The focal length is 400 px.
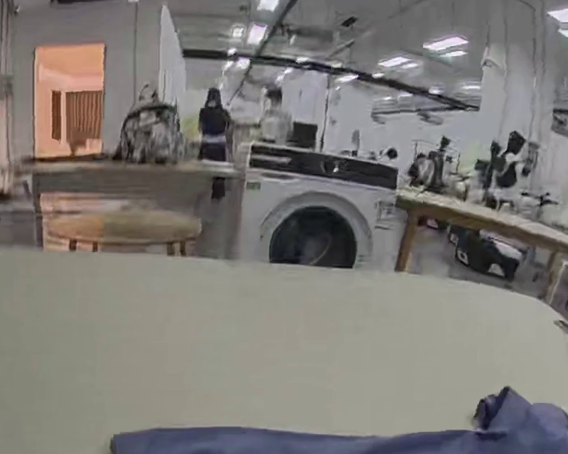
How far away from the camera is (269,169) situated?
147.9cm

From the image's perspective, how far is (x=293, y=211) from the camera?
1.536 m

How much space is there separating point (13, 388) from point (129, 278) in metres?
0.413

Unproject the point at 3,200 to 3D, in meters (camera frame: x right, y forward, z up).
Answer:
(-3.639, 4.567, 0.572)

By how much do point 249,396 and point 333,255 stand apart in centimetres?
121.7

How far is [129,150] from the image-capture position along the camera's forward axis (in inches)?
63.21

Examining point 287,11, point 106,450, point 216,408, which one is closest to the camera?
point 106,450

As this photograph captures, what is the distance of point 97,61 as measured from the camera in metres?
5.759

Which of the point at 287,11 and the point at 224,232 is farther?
the point at 287,11

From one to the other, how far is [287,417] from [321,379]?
0.107 metres

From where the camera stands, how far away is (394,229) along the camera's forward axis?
1.650 meters

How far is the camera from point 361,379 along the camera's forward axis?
539mm

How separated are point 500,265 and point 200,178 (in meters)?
3.781

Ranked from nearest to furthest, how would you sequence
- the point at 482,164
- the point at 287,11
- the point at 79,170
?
the point at 79,170 < the point at 482,164 < the point at 287,11

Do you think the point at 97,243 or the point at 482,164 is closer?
the point at 97,243

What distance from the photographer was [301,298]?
814 mm

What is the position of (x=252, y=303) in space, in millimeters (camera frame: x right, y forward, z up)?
(-56, 740, -140)

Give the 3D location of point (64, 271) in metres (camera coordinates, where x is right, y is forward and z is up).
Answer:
(-0.444, 0.741, -0.076)

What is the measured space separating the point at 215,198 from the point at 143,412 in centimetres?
130.0

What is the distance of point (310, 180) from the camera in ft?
4.957

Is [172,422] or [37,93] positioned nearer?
[172,422]

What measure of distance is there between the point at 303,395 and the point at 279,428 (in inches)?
3.08

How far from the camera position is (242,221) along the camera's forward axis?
1.509 metres
